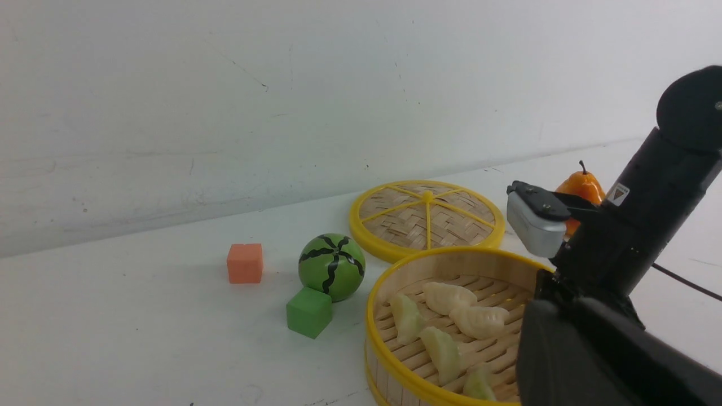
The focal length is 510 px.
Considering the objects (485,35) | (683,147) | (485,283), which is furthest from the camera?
(485,35)

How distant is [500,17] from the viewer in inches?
30.85

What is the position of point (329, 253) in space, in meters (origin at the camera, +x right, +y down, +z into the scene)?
(-0.037, 0.047, 0.545)

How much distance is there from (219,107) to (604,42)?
0.656 m

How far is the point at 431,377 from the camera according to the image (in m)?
0.442

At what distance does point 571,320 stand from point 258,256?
20.52 inches

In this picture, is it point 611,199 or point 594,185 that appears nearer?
point 611,199

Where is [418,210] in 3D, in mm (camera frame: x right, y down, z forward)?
(75, 2, 708)

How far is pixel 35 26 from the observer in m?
0.568

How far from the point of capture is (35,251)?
69.2cm

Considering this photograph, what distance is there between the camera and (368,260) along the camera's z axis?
0.651 m

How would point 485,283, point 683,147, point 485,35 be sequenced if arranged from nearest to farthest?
point 683,147, point 485,283, point 485,35

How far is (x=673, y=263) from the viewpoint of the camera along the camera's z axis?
650mm

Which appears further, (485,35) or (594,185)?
(485,35)

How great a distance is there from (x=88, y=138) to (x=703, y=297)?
0.768 meters

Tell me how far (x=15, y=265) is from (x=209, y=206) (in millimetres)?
248

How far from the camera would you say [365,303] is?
577mm

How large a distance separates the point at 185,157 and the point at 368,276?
30.9cm

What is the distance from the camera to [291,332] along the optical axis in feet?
1.753

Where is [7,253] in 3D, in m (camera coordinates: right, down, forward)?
(-0.473, 0.058, 0.677)

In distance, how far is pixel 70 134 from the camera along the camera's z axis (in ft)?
2.095

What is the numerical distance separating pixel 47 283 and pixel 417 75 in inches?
22.36

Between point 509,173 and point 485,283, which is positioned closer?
point 485,283
